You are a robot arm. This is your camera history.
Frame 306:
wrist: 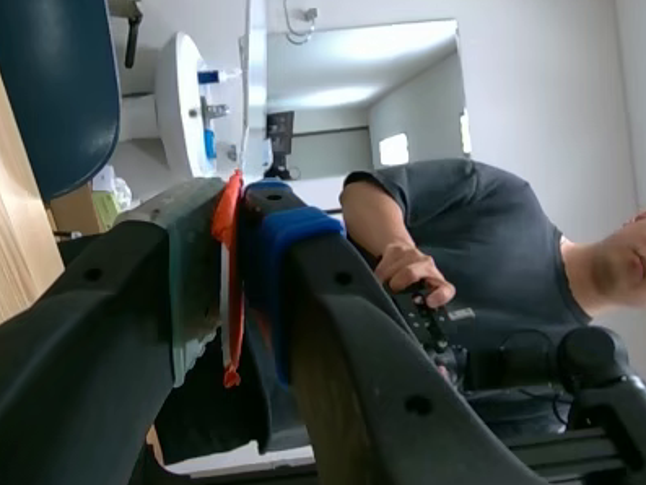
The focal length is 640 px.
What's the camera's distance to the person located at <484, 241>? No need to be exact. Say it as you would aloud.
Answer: One hundred ten centimetres.
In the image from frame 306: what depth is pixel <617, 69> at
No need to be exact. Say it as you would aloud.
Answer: Two hundred seventy-six centimetres.
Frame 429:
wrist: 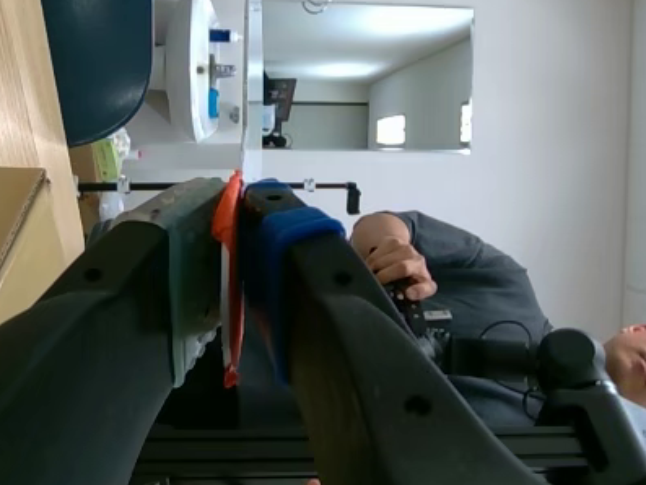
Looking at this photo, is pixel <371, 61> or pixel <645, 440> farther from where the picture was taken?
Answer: Pixel <371, 61>.
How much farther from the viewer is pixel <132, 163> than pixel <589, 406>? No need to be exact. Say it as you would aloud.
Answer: One hundred forty-two centimetres.
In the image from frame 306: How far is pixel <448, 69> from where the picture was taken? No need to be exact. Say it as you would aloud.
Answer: Two hundred eighty centimetres.
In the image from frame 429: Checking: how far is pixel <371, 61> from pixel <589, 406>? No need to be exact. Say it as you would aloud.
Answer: Two hundred twenty-three centimetres.
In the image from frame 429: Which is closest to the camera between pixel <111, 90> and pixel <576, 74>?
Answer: Pixel <111, 90>.
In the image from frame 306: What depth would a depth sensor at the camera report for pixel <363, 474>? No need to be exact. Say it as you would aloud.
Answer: Six centimetres.
